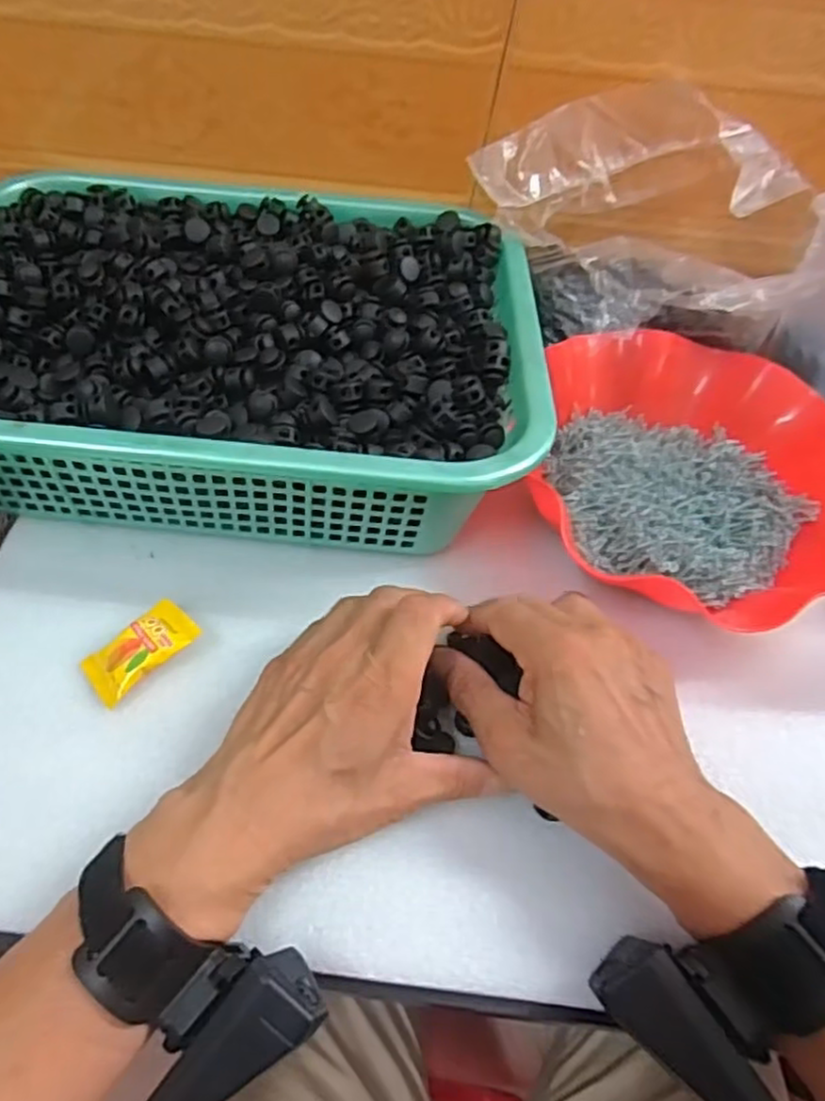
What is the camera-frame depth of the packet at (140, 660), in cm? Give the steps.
Edges: (92, 689), (184, 612)
Actual size across the line of sight ≈ 6.4 cm
Size in pixels = √((184 - 92)² + (689 - 612)²) = 120 px
Focal length ≈ 690 px
Distance from the camera = focal length · actual size / size in pixels = 690 · 6.4 / 120 = 36.8 cm
